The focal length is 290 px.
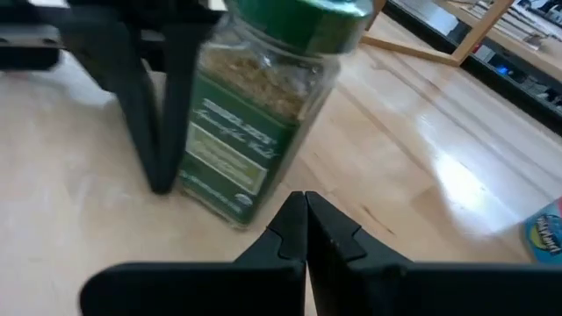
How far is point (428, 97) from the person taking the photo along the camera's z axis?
0.330 m

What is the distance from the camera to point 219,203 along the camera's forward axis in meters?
0.133

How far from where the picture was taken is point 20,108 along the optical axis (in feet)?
0.481

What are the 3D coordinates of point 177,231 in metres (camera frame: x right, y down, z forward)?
(-0.046, 0.034, 0.130)

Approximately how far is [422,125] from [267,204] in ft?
0.661

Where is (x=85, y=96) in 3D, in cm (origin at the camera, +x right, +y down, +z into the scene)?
(-11.3, -3.6, 16.6)

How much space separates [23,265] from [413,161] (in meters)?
0.243

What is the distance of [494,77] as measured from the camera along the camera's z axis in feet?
1.418

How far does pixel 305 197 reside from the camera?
0.315 ft

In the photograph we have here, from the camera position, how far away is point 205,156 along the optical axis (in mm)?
120

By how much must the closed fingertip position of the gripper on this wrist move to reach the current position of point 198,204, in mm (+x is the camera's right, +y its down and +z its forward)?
(-51, 5, 34)

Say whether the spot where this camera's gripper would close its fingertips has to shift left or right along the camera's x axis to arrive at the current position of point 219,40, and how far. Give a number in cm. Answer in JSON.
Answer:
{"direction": "left", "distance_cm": 3.0}

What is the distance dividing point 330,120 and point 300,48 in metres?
0.154

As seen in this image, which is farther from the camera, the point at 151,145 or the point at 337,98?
the point at 337,98

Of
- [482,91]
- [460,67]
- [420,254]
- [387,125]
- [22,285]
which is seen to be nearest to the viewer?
[22,285]

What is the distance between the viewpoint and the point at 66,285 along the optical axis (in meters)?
0.103

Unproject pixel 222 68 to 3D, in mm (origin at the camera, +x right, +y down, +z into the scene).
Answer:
(-18, -29, 93)

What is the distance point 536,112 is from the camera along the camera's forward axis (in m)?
0.405

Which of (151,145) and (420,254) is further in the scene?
(420,254)

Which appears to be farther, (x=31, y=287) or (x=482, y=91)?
(x=482, y=91)

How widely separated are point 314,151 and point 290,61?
0.392ft

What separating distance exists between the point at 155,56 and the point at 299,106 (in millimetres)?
103

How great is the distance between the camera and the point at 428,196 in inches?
8.18

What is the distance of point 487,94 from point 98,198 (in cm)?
49.1

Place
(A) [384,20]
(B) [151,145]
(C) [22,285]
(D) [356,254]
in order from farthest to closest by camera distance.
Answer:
(A) [384,20]
(B) [151,145]
(C) [22,285]
(D) [356,254]

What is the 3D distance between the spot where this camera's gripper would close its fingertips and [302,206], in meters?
0.022

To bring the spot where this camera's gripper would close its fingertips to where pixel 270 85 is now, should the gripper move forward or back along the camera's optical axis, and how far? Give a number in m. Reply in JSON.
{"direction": "back", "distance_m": 0.020}
